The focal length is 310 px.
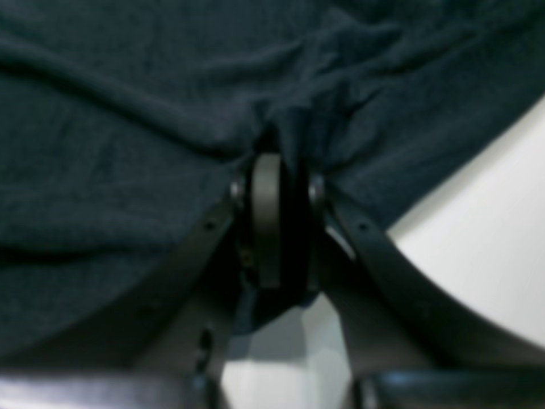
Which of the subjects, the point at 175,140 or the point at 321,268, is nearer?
the point at 321,268

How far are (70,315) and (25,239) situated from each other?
3.4 centimetres

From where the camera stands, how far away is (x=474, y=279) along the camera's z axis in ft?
0.423

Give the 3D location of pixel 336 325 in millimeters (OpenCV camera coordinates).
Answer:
(26, 49, 126)

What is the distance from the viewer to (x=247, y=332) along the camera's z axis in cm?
12.2

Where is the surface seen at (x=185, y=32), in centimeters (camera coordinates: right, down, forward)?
(-4.2, -8.4, 15.4)

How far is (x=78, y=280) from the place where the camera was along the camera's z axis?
0.406 ft

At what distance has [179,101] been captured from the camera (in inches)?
5.66

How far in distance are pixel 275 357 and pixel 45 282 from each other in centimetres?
9.4

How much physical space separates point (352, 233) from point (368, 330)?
2.4 cm

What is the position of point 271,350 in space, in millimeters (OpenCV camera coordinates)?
(0, 58, 124)

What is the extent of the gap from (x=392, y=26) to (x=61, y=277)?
0.608 feet

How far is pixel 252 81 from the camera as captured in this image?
0.146 metres

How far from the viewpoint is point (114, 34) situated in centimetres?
15.5

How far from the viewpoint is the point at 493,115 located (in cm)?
14.0

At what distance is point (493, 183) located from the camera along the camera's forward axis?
13.9 cm

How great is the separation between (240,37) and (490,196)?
14.0 cm

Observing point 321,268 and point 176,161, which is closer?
point 321,268

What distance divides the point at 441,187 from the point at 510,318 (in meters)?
0.062

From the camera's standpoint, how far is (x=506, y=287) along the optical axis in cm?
12.8
